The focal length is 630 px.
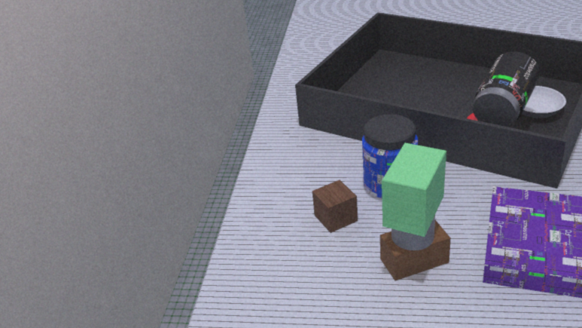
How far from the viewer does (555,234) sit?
718 millimetres

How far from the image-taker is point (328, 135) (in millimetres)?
985

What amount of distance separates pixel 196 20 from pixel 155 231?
2.113 ft

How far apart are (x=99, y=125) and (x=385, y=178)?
739 mm

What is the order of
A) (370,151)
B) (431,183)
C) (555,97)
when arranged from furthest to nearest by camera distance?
(555,97) → (370,151) → (431,183)

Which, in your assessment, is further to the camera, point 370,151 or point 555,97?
point 555,97

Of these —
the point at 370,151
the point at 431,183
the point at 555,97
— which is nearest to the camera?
the point at 431,183

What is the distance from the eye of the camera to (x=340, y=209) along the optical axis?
0.788 meters

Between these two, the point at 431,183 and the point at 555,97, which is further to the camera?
the point at 555,97

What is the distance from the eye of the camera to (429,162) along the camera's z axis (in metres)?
0.669

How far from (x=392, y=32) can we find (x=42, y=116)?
63.1 cm

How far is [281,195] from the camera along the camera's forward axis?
2.863ft

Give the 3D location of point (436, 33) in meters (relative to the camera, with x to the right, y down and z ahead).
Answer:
(0.261, -0.234, 1.124)

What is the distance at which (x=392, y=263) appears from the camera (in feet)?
2.343

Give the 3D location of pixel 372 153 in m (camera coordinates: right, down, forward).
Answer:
(0.104, -0.013, 0.804)

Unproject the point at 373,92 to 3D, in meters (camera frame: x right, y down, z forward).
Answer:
(0.142, -0.122, 1.074)

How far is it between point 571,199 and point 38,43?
2.699 feet

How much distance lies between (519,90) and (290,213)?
1.161ft

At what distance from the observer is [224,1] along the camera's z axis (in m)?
2.104

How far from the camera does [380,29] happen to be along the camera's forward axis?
3.873 feet

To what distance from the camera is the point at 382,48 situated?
1.202 m

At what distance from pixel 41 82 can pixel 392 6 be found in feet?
2.462

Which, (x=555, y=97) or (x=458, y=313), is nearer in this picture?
(x=458, y=313)
